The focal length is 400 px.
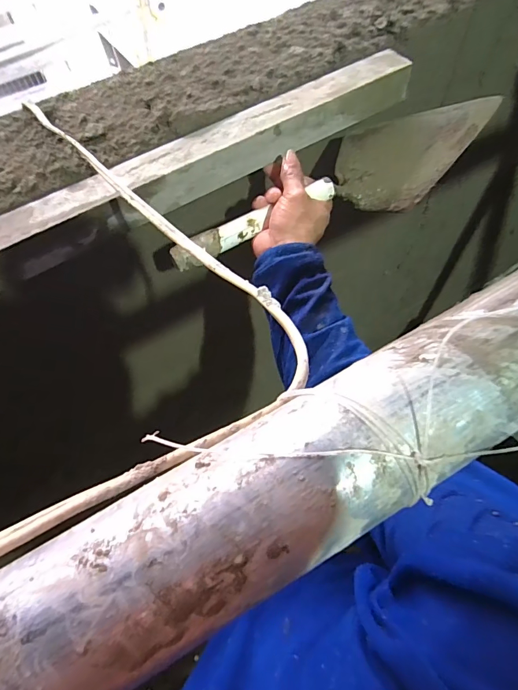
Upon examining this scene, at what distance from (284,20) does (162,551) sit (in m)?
0.62

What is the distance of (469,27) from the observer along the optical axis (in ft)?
1.78

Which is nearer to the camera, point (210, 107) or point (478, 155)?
point (210, 107)

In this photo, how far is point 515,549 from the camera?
0.616ft

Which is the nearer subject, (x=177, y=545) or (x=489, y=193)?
(x=177, y=545)

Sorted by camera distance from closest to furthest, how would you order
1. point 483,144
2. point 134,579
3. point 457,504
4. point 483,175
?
1. point 134,579
2. point 457,504
3. point 483,144
4. point 483,175

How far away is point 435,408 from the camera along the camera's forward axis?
118 mm

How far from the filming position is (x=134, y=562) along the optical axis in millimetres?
103

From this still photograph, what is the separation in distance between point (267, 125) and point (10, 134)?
274mm

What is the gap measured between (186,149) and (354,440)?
390mm

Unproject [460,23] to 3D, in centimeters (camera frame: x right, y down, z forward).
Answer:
(26.4, -42.1, 52.5)

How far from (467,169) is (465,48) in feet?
1.13

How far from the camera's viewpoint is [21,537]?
12.3cm

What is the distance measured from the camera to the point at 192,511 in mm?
109

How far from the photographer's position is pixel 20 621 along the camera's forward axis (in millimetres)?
99

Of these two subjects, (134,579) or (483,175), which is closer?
(134,579)

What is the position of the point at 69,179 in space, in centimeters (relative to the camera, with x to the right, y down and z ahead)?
(-18.7, -16.3, 39.4)

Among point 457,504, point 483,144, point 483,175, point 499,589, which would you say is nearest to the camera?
point 499,589

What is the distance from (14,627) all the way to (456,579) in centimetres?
18.3

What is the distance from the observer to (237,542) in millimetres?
105

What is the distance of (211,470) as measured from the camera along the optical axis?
0.382ft

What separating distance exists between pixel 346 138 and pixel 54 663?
555 mm

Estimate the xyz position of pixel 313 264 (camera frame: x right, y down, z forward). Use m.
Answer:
(0.054, -0.080, 0.398)
